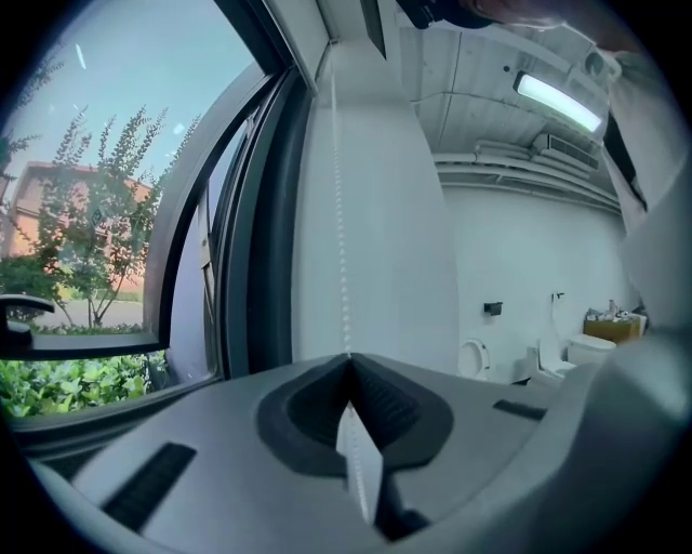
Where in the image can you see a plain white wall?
(520, 250)

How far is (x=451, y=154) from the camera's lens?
1286mm

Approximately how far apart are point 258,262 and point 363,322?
165 millimetres

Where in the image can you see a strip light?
[557,100]

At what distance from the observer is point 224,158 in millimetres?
261

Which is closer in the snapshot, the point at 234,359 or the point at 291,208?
the point at 234,359

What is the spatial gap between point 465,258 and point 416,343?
1859 millimetres

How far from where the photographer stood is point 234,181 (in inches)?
7.64

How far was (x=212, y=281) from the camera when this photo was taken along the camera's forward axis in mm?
202

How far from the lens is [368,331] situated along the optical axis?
0.666 ft

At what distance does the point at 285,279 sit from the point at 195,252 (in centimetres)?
18.3

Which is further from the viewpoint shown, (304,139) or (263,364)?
(304,139)

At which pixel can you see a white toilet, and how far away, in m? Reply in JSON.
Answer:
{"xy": [474, 358], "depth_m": 1.159}

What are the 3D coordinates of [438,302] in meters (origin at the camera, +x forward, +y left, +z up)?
(0.187, -0.115, -0.033)

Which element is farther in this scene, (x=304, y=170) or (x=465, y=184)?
(x=465, y=184)

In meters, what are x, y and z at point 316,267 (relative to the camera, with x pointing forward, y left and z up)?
(0.233, 0.044, 0.011)

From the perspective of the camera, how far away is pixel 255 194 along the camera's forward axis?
20.6cm

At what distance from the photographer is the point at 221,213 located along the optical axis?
9.69 inches

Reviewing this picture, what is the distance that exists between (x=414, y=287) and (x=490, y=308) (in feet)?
6.26

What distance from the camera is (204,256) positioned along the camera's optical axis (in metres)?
0.21
